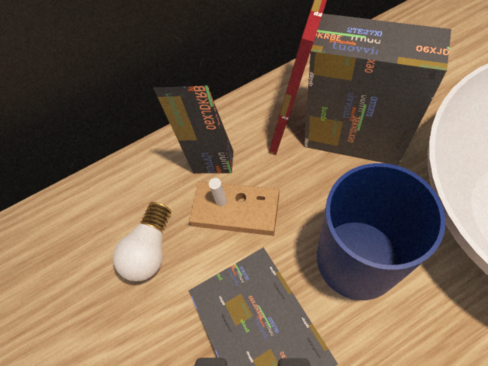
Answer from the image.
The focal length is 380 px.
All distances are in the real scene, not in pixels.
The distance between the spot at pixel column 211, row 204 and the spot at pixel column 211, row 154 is 5 cm.
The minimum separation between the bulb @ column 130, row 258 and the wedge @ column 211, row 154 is 6 cm.
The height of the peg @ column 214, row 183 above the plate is 4 cm.
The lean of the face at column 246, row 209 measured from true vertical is 90°.
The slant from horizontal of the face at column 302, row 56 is 90°.
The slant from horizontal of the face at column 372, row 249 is 0°.
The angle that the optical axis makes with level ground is 62°.
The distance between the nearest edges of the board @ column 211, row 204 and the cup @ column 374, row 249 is 5 cm.
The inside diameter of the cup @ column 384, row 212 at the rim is 8 cm.
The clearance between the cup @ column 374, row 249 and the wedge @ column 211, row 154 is 12 cm.
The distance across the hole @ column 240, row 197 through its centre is 1 cm.
